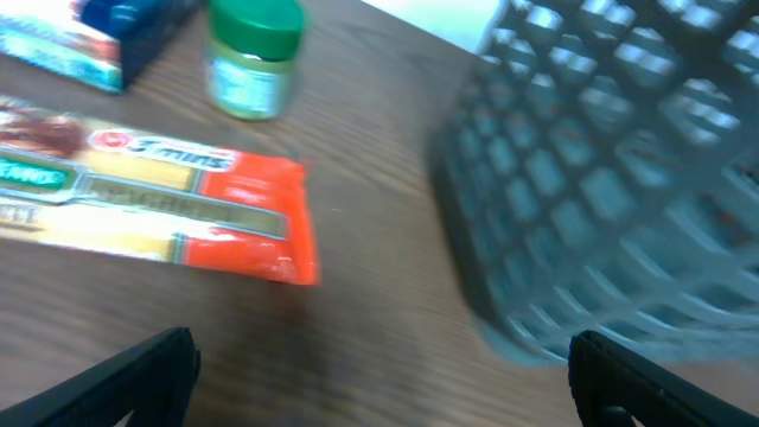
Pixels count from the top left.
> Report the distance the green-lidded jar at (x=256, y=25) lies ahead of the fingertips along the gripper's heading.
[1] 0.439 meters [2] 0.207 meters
[2]
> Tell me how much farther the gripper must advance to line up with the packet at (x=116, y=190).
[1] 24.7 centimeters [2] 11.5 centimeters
[2]
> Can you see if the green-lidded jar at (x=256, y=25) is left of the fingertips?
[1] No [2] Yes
[2]
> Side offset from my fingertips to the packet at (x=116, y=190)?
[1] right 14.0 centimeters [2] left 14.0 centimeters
[2]
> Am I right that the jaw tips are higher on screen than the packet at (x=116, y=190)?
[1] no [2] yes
[1]
